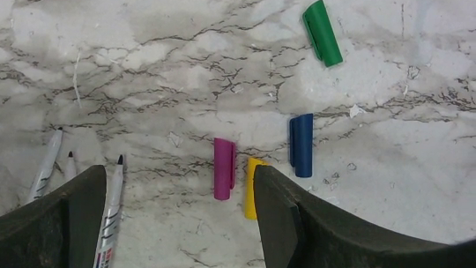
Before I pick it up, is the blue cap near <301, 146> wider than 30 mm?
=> No.
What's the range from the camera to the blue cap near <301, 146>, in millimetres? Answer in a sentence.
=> From where the picture was taken, the blue cap near <301, 146> is about 224 mm away.
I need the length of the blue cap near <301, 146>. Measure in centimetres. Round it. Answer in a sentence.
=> The overall length of the blue cap near <301, 146> works out to 4 cm.
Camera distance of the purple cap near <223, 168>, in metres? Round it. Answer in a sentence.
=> The camera sees the purple cap near <223, 168> at a depth of 0.23 m.
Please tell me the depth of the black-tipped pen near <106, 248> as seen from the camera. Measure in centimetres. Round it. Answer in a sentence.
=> In this image, the depth of the black-tipped pen near <106, 248> is roughly 25 cm.
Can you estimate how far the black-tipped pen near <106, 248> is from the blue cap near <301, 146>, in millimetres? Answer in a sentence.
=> Measured point to point, the blue cap near <301, 146> and the black-tipped pen near <106, 248> are 154 mm apart.
